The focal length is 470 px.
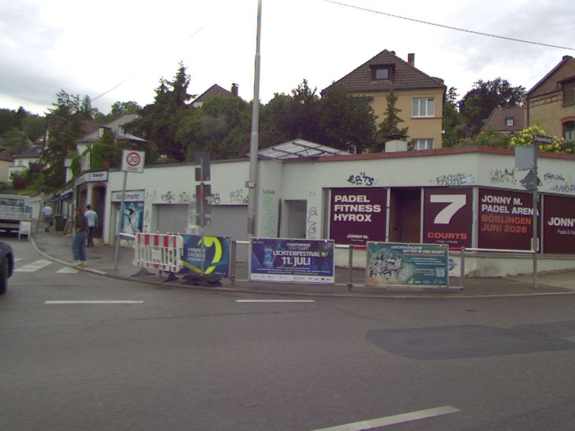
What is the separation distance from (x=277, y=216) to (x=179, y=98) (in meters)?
18.3

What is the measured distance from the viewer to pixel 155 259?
11.3 meters

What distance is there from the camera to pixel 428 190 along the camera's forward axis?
45.8 feet

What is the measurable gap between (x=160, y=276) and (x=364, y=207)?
702cm

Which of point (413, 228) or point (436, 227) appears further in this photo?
point (413, 228)

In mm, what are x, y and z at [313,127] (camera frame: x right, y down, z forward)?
(1264, -4168, 23027)

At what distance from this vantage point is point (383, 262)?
10.3 metres

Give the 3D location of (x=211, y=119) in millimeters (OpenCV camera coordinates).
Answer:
(-4242, -5111, 25694)

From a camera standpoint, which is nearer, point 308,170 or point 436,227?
point 436,227

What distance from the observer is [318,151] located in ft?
55.7

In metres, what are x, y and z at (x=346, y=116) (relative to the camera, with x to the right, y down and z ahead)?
(2.62, -4.24, 20.92)

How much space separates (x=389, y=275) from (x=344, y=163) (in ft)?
19.2

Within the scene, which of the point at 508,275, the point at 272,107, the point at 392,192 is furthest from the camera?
the point at 272,107

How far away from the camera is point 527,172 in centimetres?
1162

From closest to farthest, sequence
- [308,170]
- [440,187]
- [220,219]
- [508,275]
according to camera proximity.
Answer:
[508,275] < [440,187] < [308,170] < [220,219]

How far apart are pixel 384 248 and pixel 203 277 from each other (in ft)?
13.1

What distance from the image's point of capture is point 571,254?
49.3 ft

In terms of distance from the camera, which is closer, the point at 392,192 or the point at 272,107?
the point at 392,192

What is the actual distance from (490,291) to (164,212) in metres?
13.5

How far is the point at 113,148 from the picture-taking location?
2415cm

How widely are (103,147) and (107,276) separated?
15.1 meters

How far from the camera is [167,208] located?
766 inches

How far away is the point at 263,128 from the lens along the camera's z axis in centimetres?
2082
